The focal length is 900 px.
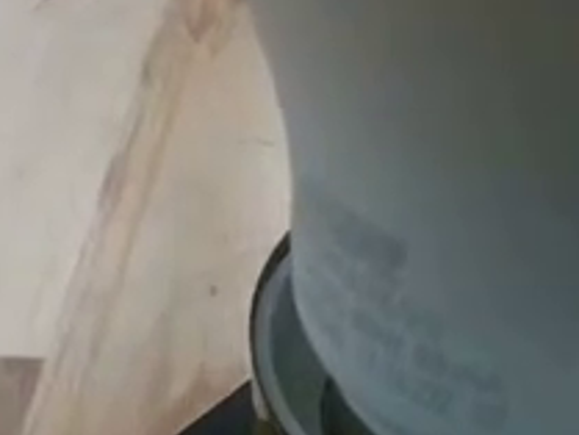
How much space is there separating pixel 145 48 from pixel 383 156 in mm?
240

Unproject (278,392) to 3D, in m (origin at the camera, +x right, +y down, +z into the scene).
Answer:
(-0.001, 0.013, 0.067)

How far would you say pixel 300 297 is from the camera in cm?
6.6

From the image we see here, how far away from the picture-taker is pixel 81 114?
0.814 feet

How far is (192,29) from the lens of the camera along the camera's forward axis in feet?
0.96

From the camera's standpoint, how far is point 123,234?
0.21 m

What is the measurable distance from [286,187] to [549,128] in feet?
0.59

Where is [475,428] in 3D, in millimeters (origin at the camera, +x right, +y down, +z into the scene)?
(13, 14, 59)

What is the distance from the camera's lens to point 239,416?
0.286 ft

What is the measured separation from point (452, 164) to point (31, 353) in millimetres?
145

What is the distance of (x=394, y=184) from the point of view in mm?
51

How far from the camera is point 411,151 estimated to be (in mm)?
49

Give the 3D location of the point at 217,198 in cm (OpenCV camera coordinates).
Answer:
(-1.7, -0.4, 21.8)

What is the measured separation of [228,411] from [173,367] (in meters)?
0.09

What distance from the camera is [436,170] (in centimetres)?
4.9

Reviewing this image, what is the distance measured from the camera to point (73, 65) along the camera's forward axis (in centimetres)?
27.1
